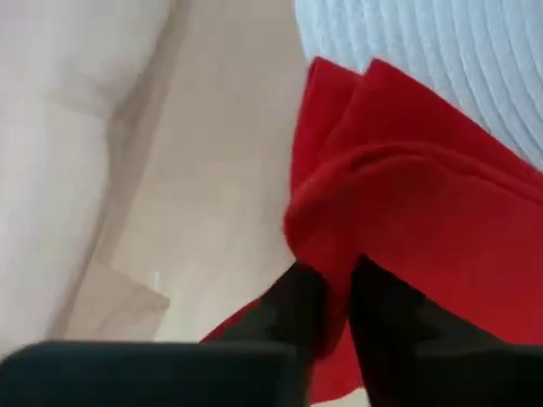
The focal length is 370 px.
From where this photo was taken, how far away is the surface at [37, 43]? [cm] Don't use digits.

Fifteen centimetres.

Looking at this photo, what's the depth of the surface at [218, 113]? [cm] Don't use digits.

Fourteen centimetres.

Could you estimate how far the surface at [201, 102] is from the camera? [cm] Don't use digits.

Fourteen centimetres.

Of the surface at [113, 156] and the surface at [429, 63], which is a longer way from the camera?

The surface at [113, 156].

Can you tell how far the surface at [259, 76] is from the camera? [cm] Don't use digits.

Fourteen centimetres.

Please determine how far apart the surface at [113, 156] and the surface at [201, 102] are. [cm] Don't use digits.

Five centimetres.

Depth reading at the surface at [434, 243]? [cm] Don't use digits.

Twelve centimetres.

